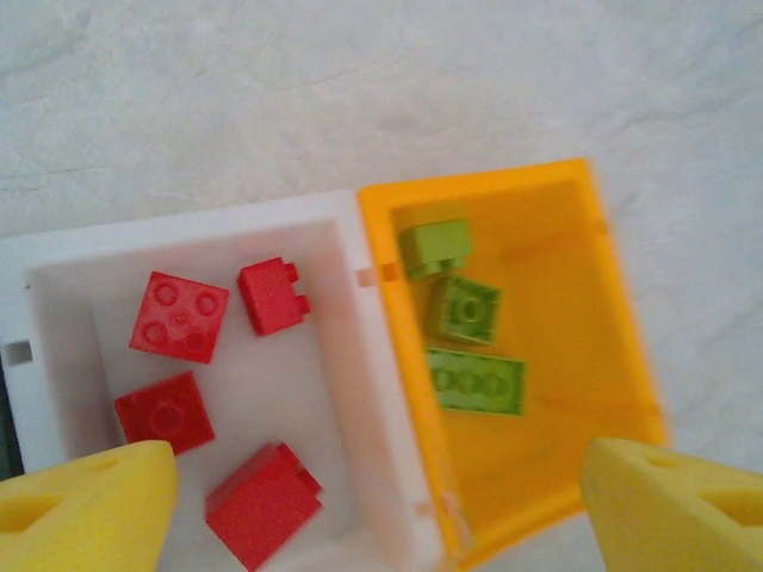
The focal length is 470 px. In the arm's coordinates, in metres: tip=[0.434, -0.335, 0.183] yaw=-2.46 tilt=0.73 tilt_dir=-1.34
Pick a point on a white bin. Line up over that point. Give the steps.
White bin: pixel (345, 393)
Where the gripper would land: (264, 414)
Error right in the image ≈ 0.031 m
Error up in the image ≈ 0.011 m
Image right, in the arm's axes = (cos(yaw), sin(yaw)) = (cos(-2.46), sin(-2.46)) = (-0.777, -0.630)
Image up, in the arm's axes = (-sin(yaw), cos(yaw)) = (0.630, -0.777)
Move = error right · image right + error up · image up = 0.031 · (-0.777, -0.630) + 0.011 · (0.630, -0.777) = (-0.017, -0.028) m
Goal = tip + move = (0.434, -0.335) + (-0.017, -0.028) = (0.417, -0.363) m
Length of the move = √((-0.017)² + (-0.028)²) = 0.033 m
Lined up before the move (within 0.02 m)? 0.033 ≥ 0.02, so no
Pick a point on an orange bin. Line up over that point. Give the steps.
Orange bin: pixel (621, 344)
Where the gripper would land: (264, 414)
Error right in the image ≈ 0.149 m
Error up in the image ≈ 0.031 m
Image right, in the arm's axes = (cos(yaw), sin(yaw)) = (cos(-2.46), sin(-2.46)) = (-0.777, -0.630)
Image up, in the arm's axes = (-sin(yaw), cos(yaw)) = (0.630, -0.777)
Move = error right · image right + error up · image up = 0.149 · (-0.777, -0.630) + 0.031 · (0.630, -0.777) = (-0.096, -0.118) m
Goal = tip + move = (0.434, -0.335) + (-0.096, -0.118) = (0.338, -0.453) m
Length of the move = √((-0.096)² + (-0.118)²) = 0.152 m
Lined up before the move (within 0.02 m)? 0.152 ≥ 0.02, so no
